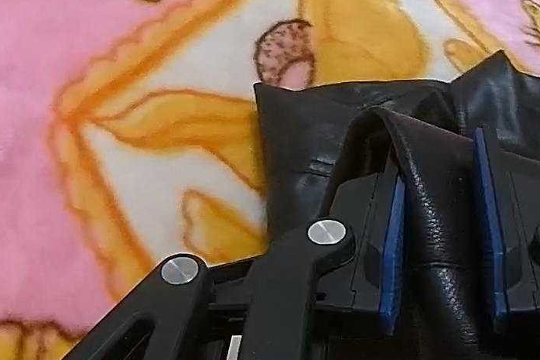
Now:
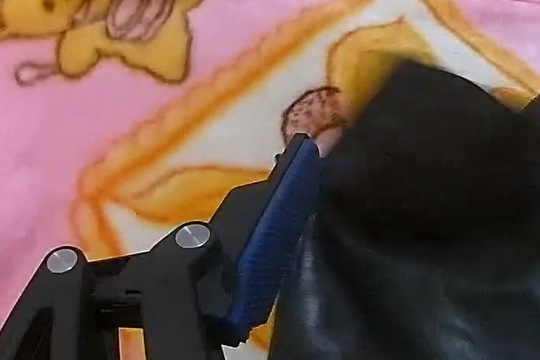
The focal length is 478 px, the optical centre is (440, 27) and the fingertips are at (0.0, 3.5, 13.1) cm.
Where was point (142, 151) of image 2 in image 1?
[120, 71]
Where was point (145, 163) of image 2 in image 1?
[123, 84]
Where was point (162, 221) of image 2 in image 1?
[140, 145]
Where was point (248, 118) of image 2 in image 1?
[223, 43]
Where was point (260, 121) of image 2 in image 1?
[234, 48]
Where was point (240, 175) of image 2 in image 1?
[214, 101]
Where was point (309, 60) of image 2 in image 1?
out of view
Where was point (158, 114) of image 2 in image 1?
[136, 34]
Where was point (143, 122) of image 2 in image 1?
[121, 41]
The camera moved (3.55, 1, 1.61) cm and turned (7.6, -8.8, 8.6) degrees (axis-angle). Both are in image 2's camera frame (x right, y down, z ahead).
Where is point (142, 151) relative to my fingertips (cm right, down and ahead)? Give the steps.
In image 1: (120, 71)
Lens distortion: large, but it mostly cancels out here
Without the rotation = (120, 71) rotated by (-7.6, 8.8, -8.6) degrees = (224, 169)
Parallax in x = 224 - 142 = 82 px
Pixels from centre = 224 - 440 = -216 px
Depth = (focal length × move right - pixels from centre × move ahead) / parallax = (478 × 3.55 - (-216) × 1.61) / 82 = (1696.9 - (-347.76)) / 82 = 2044.66 / 82 = 24.9 cm
Right of the camera ≈ -18.6 cm
Down from the camera ≈ 7.8 cm
From the fingertips = (right, down, depth) - fingertips = (-18.6, 7.8, 24.9) - (0.0, 3.5, 13.1) = (-18.6, 4.3, 11.8) cm
Between the fingers? no
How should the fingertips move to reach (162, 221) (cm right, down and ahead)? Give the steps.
In image 1: (140, 145)
Lens distortion: too large to triangulate
Depth ≈ 21.1 cm
Right of the camera ≈ -15.0 cm
Down from the camera ≈ 10.5 cm
From the fingertips = (right, down, depth) - fingertips = (-15.0, 10.5, 21.1) - (0.0, 3.5, 13.1) = (-15.0, 7.0, 8.0) cm
Between the fingers? no
